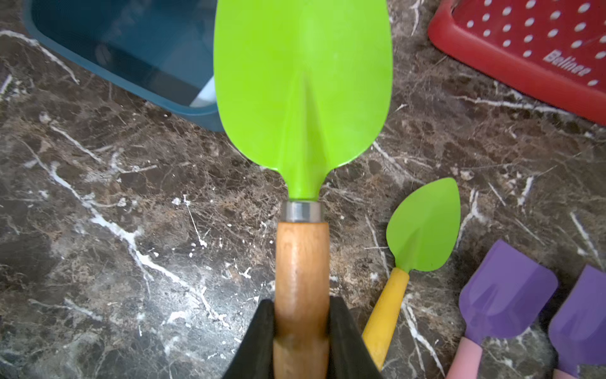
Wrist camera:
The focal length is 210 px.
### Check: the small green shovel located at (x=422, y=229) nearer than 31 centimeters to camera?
yes

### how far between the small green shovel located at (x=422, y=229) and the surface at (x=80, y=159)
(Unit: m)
Straight line: 0.413 meters.

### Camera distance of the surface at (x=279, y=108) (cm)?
8.5 centimeters.

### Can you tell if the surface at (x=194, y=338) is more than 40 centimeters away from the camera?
no

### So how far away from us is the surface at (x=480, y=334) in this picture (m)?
Around 0.216 meters.

